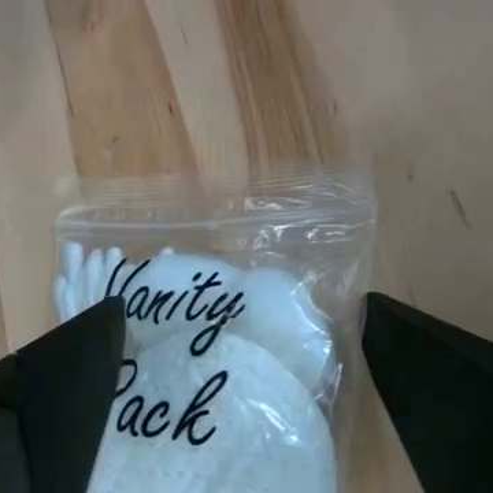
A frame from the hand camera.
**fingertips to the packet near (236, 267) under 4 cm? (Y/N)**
Y

